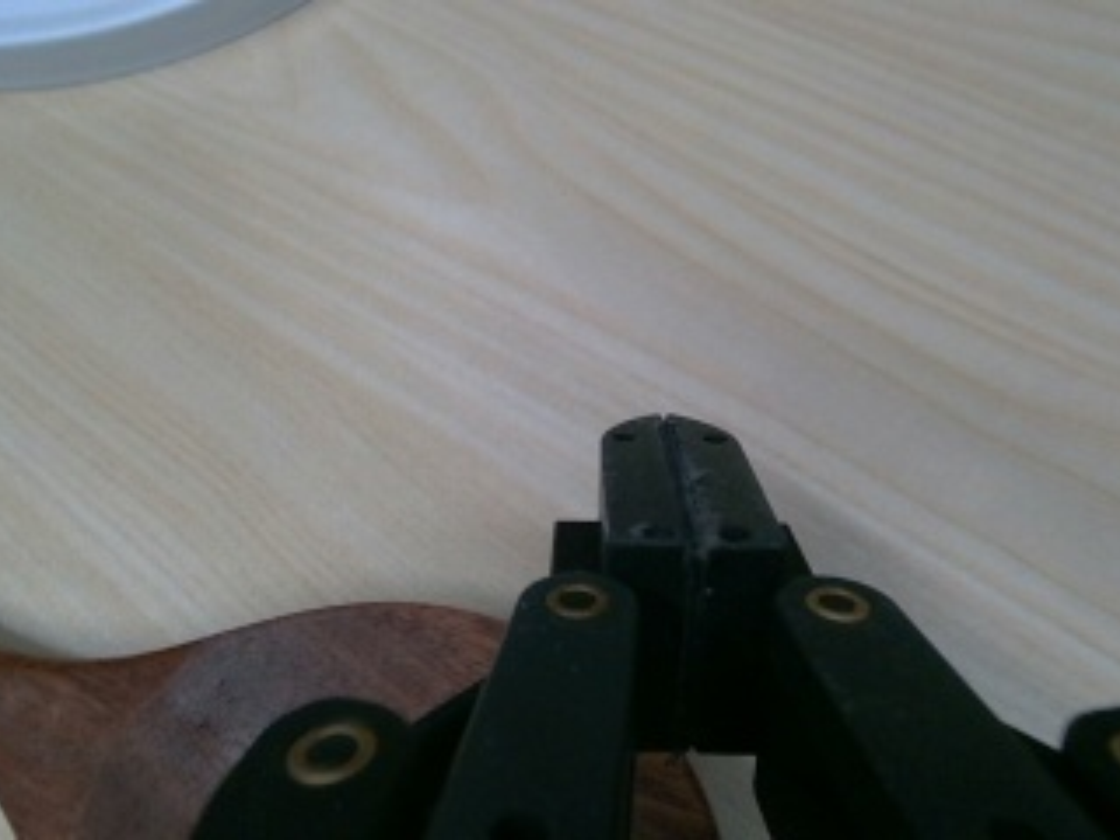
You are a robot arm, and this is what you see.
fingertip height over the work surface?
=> approximately 0.028m
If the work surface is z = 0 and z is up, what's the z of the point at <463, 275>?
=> approximately 0.000m
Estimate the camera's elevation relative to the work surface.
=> approximately 0.134m
